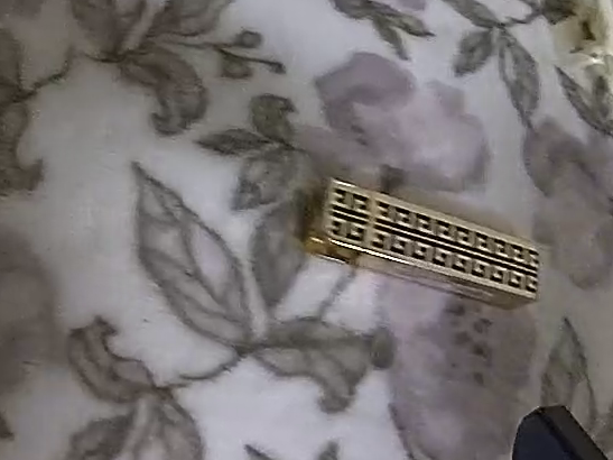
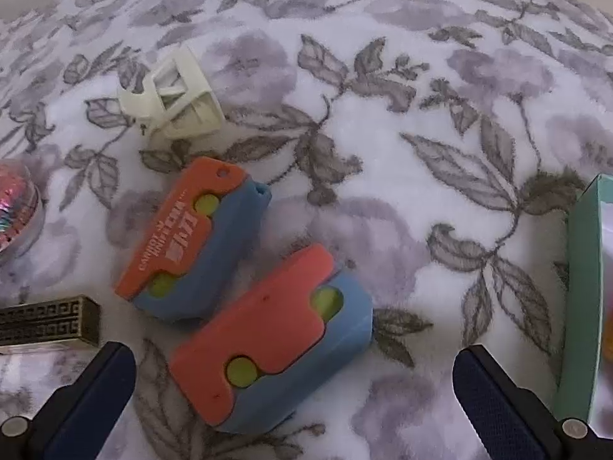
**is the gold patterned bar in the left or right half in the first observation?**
Right

